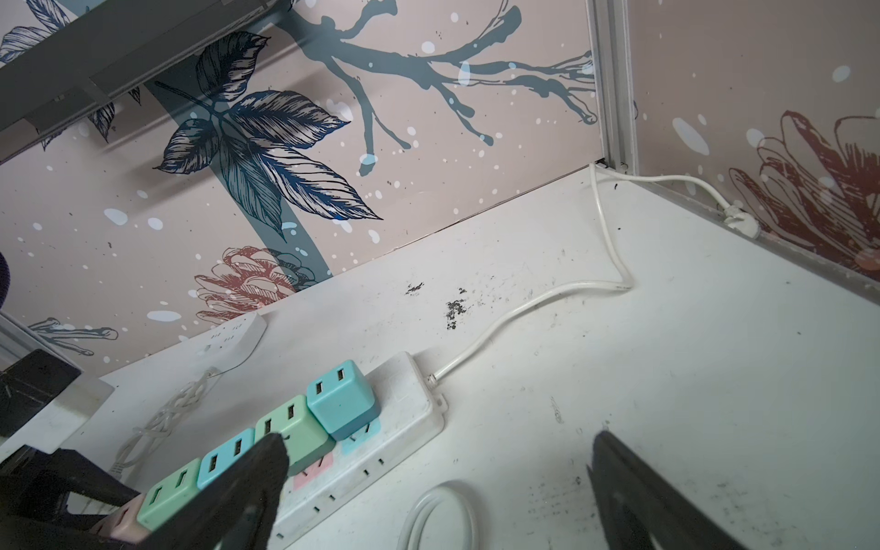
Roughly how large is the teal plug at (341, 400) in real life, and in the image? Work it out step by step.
Real span: about 5.1 cm
Endpoints: (324, 374), (360, 428)
Span in the image = sqrt((360 - 324)^2 + (428 - 374)^2) = 65 px
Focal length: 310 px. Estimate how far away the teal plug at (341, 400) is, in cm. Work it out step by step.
Depth = focal length * real span / span in the image = 310 * 5.1 / 65 = 24.3 cm
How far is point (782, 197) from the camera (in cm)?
30.2
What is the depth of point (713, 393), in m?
0.202
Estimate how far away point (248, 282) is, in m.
0.626
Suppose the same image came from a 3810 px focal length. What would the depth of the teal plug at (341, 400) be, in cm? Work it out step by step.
Depth = focal length * real span / span in the image = 3810 * 5.1 / 65 = 298.9 cm
